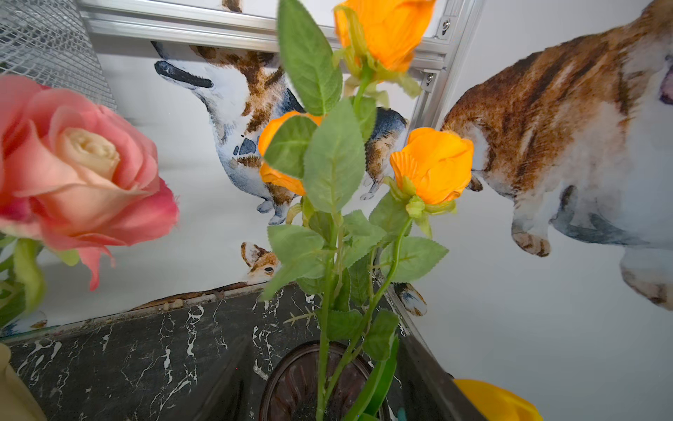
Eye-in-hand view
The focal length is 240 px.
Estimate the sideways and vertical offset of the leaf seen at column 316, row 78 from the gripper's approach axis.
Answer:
left 1.0 centimeters; up 9.1 centimeters
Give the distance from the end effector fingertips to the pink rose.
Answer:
11.3 centimeters
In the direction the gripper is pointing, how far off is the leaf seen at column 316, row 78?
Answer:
6.1 centimeters
